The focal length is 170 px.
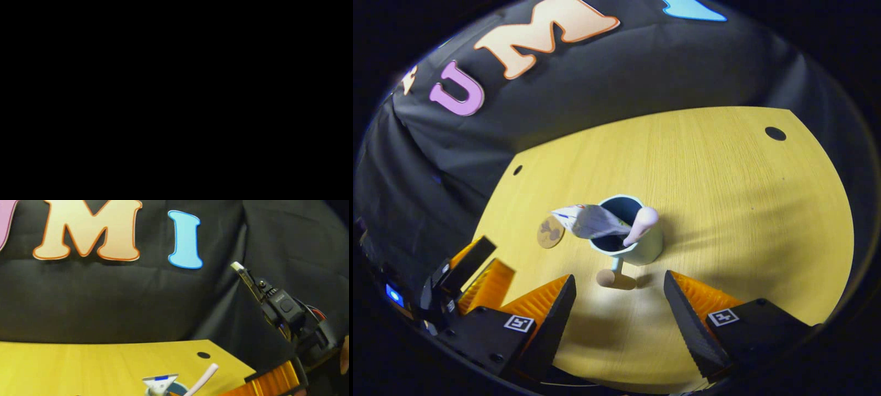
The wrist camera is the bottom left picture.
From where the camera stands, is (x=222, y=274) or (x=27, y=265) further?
(x=222, y=274)

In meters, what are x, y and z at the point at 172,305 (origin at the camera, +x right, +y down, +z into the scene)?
(-0.009, 0.034, 0.677)

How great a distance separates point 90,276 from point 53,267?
0.126 meters

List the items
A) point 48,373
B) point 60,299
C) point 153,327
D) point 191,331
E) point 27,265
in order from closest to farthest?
1. point 48,373
2. point 27,265
3. point 60,299
4. point 153,327
5. point 191,331

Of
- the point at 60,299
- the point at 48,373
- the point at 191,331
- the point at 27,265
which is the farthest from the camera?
the point at 191,331

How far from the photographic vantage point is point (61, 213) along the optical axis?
38.5 cm

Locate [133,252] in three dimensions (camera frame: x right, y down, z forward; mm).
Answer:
(-132, -185, 565)

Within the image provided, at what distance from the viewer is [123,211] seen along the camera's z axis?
0.517m

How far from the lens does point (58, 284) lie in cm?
44.0

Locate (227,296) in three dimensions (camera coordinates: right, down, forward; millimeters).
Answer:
(272, -18, 834)

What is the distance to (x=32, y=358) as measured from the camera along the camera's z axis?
324 millimetres

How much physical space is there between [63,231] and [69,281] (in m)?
0.190

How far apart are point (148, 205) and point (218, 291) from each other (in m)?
0.514

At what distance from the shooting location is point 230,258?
81.4cm

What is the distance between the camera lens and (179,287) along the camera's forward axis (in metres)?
0.677

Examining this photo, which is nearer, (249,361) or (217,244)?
(217,244)

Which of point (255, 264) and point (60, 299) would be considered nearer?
point (60, 299)

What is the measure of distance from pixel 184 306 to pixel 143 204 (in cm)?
49.6

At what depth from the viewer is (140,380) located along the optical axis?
0.389 meters

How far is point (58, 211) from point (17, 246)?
180mm

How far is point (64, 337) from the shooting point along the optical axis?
0.481 metres

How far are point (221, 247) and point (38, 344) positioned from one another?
885mm

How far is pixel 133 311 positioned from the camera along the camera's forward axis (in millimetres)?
600
